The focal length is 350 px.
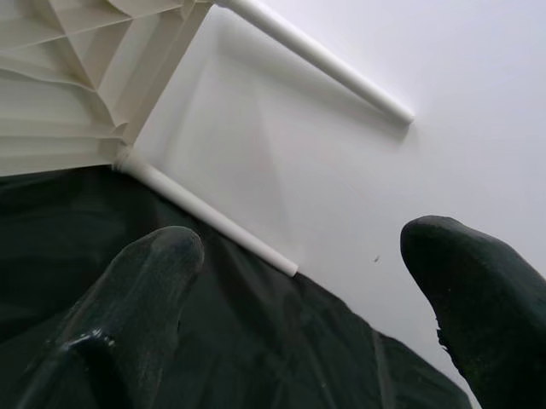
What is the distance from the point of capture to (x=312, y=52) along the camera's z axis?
51.4cm

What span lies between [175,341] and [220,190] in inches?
21.79

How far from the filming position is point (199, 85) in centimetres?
63.1

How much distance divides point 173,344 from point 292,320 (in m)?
0.398

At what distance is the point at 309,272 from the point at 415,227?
1.713 feet

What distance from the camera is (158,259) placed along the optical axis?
0.073m

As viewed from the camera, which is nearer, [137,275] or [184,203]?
[137,275]

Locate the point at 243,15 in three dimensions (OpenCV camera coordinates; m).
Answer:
(-0.037, -0.257, 0.482)

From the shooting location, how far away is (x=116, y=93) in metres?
0.473

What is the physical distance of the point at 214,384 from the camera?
289mm

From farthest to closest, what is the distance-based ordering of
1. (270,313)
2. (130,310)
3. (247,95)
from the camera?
(247,95) → (270,313) → (130,310)

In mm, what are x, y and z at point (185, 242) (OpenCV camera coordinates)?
(-21, 11, 86)

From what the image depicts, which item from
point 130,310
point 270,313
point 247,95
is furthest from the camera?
point 247,95

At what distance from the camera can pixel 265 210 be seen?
61.4 centimetres

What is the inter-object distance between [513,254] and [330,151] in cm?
52.7

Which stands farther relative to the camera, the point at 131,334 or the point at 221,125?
the point at 221,125

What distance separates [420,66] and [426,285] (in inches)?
21.34

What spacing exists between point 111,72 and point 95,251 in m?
0.231

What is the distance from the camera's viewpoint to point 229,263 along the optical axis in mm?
512

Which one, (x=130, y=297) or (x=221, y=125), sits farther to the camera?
(x=221, y=125)

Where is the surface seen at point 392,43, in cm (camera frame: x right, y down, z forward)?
(19.4, -24.9, 54.6)

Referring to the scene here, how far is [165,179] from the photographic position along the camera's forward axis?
23.98 inches

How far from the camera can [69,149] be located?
1.503ft
